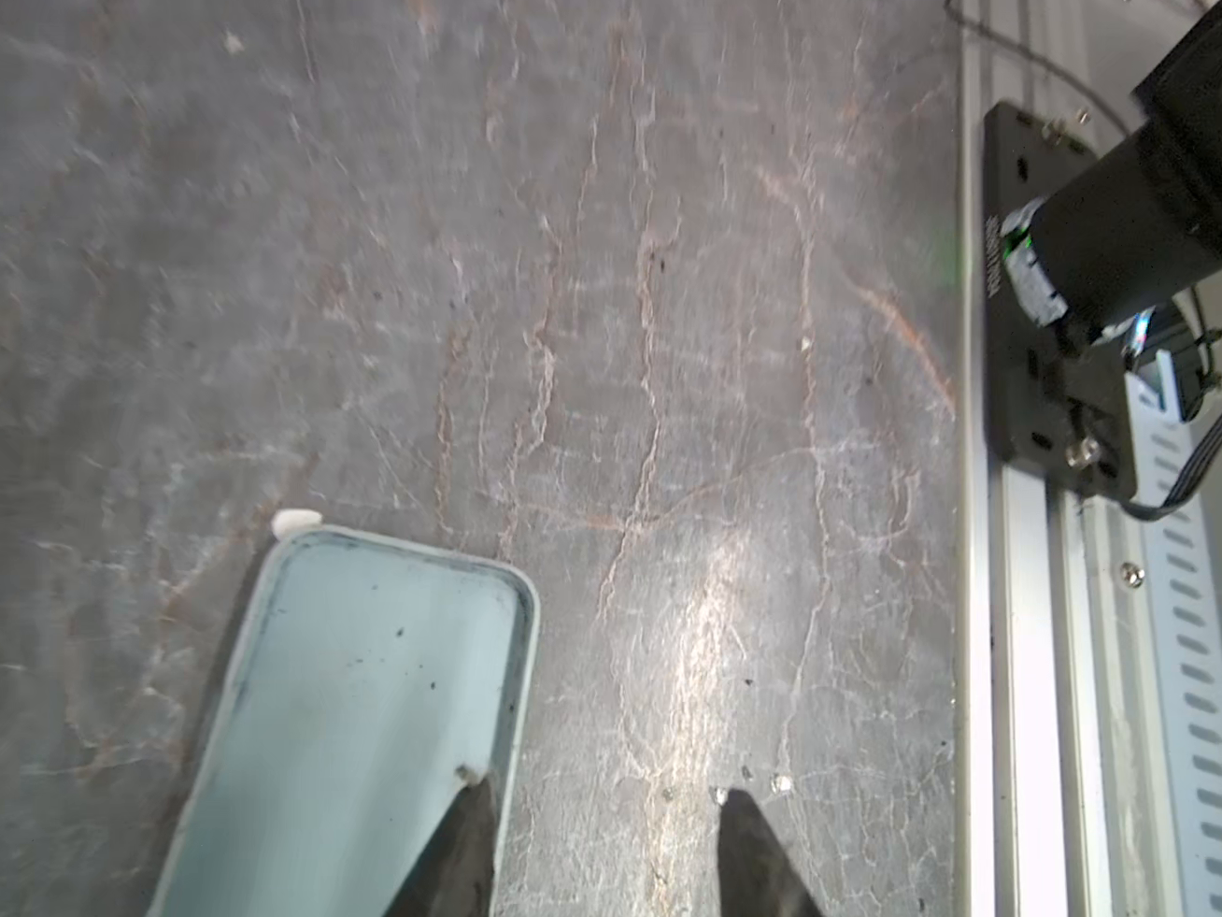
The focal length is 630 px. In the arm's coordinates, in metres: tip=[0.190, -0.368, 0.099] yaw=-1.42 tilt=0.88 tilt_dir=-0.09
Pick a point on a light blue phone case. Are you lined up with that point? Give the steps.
Light blue phone case: at (350, 755)
Going straight down, the gripper lands at: (516, 777)
Error right in the picture ≈ -0.044 m
Error up in the picture ≈ 0.007 m
Picture right, in the arm's axes = (cos(yaw), sin(yaw)) = (cos(-1.42), sin(-1.42)) = (0.150, -0.989)
Picture up, in the arm's axes = (-sin(yaw), cos(yaw)) = (0.989, 0.150)
Move = error right × picture right + error up × picture up = -0.044 × (0.150, -0.989) + 0.007 × (0.989, 0.150) = (0.000, 0.045) m
New position = tip + move = (0.190, -0.368) + (0.000, 0.045) = (0.190, -0.323) m
Length of the move = √(0.000² + 0.045²) = 0.045 m
Lined up (within 0.02 m)? 0.045 ≥ 0.02, so no
